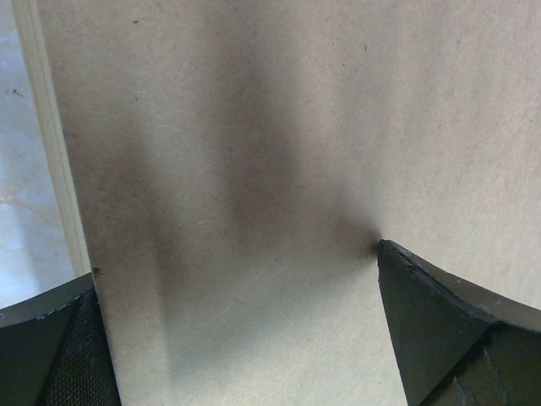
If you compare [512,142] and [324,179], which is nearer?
[324,179]

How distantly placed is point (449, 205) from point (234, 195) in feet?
0.381

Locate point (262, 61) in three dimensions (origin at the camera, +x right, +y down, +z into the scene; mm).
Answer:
(-2, -37, 96)

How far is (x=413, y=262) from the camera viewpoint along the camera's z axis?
11.6cm

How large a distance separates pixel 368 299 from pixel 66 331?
0.393ft

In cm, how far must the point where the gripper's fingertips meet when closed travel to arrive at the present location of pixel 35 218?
11.7

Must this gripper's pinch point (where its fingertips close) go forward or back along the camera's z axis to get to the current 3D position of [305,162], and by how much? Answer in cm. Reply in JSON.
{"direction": "back", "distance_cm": 3.4}

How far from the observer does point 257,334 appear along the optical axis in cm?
13.0

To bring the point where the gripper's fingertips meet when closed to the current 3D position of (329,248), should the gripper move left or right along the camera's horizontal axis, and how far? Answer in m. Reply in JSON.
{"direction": "right", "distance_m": 0.022}

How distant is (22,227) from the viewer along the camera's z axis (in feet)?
0.576

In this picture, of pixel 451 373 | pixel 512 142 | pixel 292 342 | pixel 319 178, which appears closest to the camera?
pixel 451 373

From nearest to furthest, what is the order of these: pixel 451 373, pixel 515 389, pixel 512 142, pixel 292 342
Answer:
pixel 515 389
pixel 451 373
pixel 292 342
pixel 512 142

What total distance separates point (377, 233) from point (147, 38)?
10.9cm

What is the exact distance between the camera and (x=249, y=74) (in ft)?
0.314

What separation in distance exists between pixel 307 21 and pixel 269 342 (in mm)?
108

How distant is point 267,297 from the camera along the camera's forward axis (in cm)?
12.6

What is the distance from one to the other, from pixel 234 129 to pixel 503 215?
17.5 centimetres

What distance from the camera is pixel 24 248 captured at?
180 millimetres

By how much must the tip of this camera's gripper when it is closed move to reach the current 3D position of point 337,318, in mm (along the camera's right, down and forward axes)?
(29, 29, 3)

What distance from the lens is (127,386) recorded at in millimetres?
110

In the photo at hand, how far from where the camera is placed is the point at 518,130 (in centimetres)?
18.0

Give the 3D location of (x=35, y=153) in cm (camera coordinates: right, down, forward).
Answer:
(-10.7, -2.2, 16.4)

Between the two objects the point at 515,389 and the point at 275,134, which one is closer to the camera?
the point at 515,389

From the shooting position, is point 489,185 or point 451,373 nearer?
point 451,373

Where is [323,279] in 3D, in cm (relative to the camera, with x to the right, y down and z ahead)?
(2.0, 2.9, 13.9)

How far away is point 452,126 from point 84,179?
140 mm

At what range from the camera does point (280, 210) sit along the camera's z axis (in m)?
0.116
